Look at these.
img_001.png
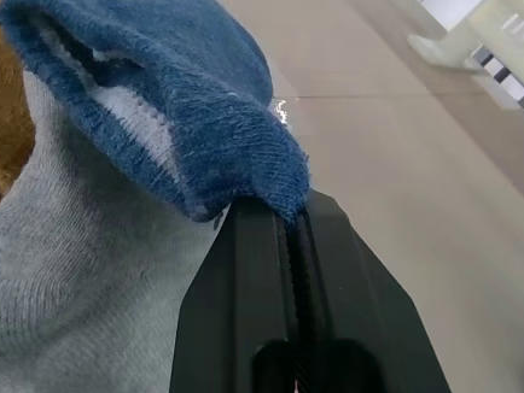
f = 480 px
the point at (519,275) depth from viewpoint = 303 mm
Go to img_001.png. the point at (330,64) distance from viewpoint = 357 mm
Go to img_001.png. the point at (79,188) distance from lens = 109 mm
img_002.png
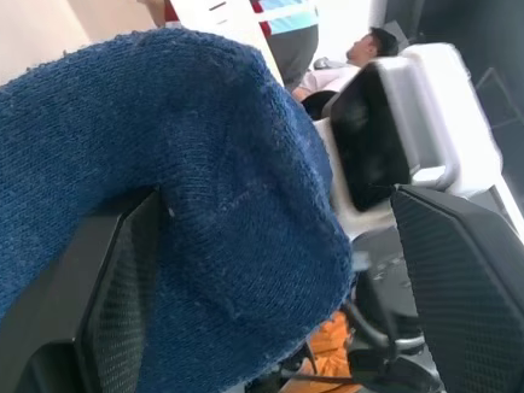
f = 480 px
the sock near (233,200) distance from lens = 98 mm
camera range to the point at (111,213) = 86 mm
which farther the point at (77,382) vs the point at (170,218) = the point at (170,218)
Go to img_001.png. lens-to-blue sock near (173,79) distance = 86 mm
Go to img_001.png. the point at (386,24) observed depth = 528 mm
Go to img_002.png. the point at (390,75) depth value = 142 mm
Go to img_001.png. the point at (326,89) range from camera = 321 mm
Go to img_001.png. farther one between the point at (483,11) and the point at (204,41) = the point at (483,11)
